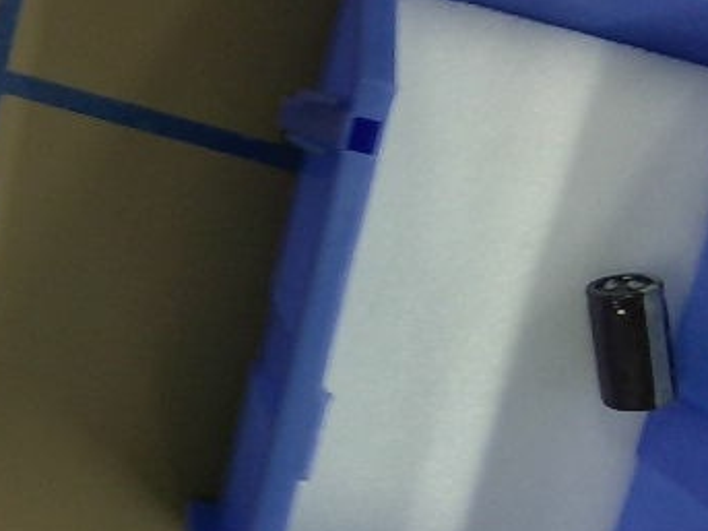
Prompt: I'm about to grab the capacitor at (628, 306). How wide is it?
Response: around 3.1 centimetres

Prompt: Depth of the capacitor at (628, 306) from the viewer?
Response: around 42.0 centimetres

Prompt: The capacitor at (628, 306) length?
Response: around 6.2 centimetres

